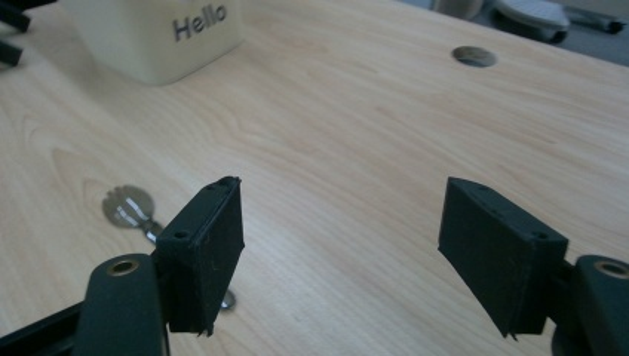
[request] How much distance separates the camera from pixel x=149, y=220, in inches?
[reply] ~9.1 in
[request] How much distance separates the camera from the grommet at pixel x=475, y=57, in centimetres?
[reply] ~37.7 cm
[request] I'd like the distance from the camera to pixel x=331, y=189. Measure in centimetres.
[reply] ~24.6 cm
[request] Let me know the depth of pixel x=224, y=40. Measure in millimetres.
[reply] ~379 mm
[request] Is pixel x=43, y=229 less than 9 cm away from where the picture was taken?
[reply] no
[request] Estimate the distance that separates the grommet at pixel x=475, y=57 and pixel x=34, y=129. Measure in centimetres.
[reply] ~46.9 cm
